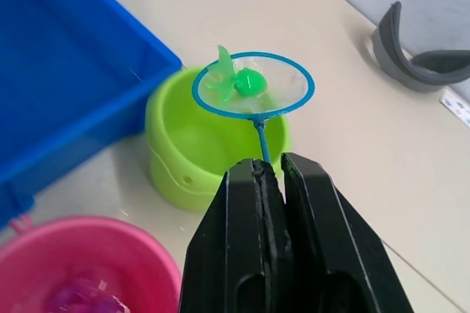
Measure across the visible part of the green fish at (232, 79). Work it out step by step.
Actual size: about 2.4 cm
Endpoints: (219, 100), (240, 69)
Apparent size = sqrt((240 - 219)^2 + (100 - 69)^2) = 37 px
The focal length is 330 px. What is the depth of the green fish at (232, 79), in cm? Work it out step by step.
Depth = focal length * actual size / apparent size = 330 * 2.4 / 37 = 21.4 cm
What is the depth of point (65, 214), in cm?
24.6
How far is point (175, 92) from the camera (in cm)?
26.2
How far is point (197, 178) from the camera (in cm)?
22.9
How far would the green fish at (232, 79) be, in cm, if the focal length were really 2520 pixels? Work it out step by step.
Depth = focal length * actual size / apparent size = 2520 * 2.4 / 37 = 163.5 cm
